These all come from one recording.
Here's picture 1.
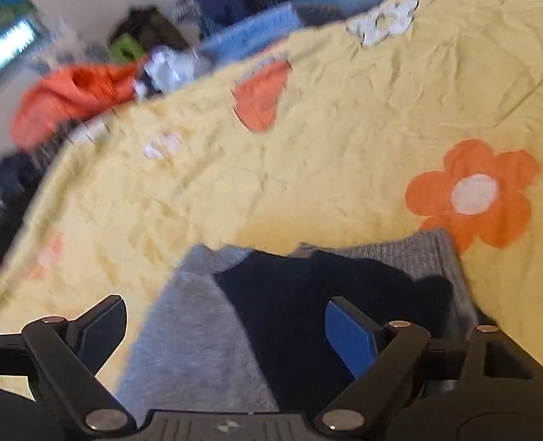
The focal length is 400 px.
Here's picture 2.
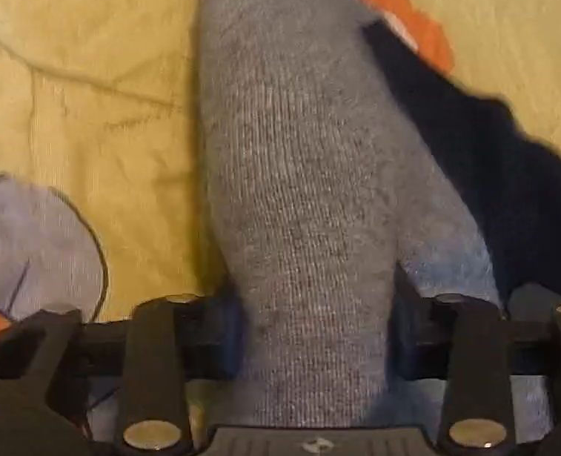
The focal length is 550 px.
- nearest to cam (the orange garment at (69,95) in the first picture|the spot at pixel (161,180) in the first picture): The spot at pixel (161,180) in the first picture
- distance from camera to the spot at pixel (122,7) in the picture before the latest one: 237.5 cm
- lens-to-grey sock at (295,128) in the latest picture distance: 13.8 cm
